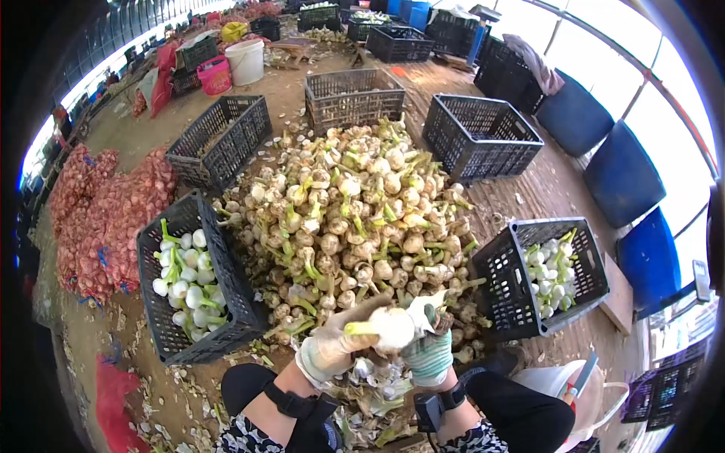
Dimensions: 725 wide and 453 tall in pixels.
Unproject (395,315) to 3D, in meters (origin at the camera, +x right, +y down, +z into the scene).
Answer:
(0.028, 0.095, 0.269)

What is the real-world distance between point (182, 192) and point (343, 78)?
1.000 metres

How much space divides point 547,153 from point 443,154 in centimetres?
95.3

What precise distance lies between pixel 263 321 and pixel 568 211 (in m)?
1.449

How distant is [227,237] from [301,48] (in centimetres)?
172.2

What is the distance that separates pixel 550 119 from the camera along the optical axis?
1220 mm

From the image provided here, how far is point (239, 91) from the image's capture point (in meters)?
1.224

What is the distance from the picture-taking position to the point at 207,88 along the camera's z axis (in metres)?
1.064

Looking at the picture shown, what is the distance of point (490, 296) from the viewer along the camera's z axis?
63.2cm

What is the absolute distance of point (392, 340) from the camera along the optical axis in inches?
10.15

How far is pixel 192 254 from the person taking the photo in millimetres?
561

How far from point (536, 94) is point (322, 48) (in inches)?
81.34

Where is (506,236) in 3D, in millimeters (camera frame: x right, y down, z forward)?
(352, -1, 537)

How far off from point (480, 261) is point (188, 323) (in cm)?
92.8

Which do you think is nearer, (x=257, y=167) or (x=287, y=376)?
(x=287, y=376)

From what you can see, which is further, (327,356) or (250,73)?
(250,73)

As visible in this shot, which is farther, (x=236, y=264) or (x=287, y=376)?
(x=236, y=264)

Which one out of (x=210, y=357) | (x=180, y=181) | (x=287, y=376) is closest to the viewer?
(x=287, y=376)

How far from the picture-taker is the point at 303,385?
252 mm

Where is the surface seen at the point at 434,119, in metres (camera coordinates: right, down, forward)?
(0.247, -0.467, 0.818)

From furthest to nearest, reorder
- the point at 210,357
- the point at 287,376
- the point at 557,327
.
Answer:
the point at 210,357 → the point at 557,327 → the point at 287,376

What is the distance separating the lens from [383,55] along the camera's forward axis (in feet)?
4.304

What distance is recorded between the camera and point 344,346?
255 millimetres
